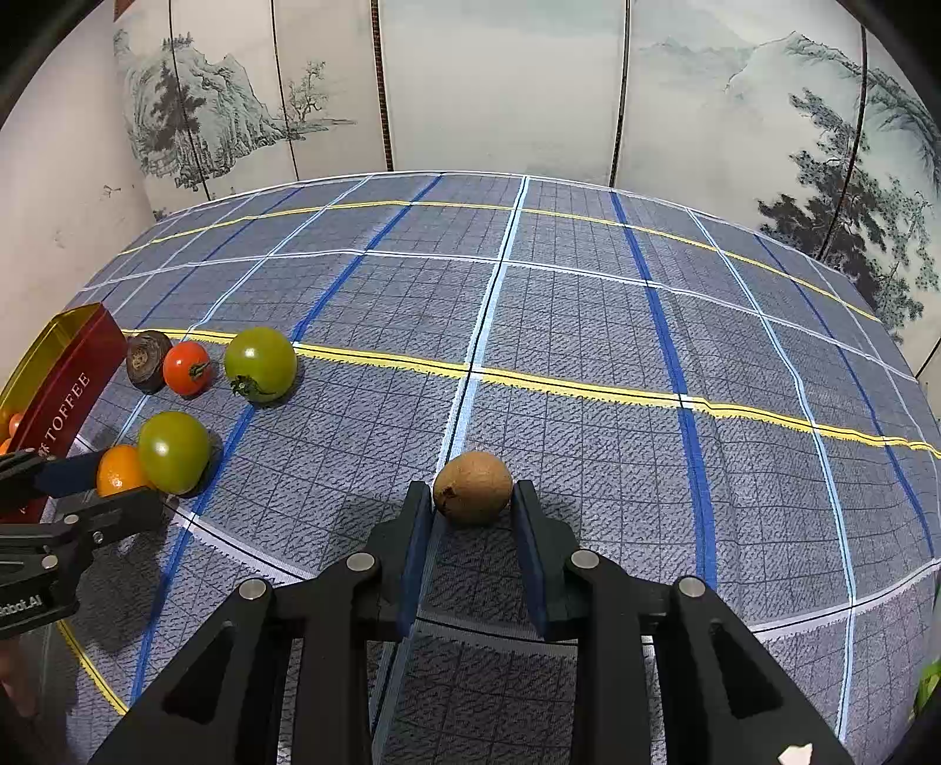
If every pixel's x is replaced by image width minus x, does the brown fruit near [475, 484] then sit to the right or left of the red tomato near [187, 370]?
Left.
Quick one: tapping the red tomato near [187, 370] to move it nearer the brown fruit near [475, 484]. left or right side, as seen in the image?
Left.
